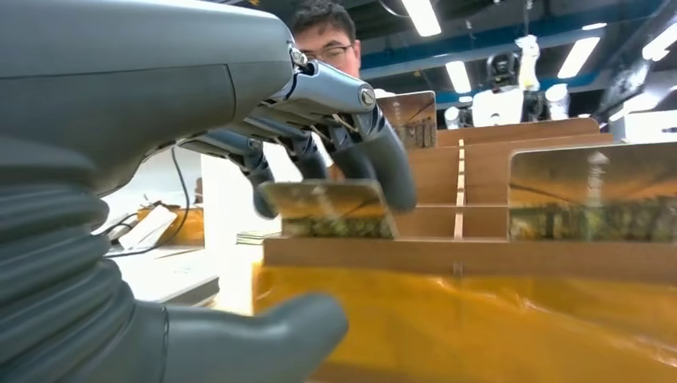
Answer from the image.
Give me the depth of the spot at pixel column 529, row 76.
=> ~1743 millimeters
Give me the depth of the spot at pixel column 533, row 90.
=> ~1735 millimeters
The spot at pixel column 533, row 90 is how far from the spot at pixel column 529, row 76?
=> ~74 millimeters
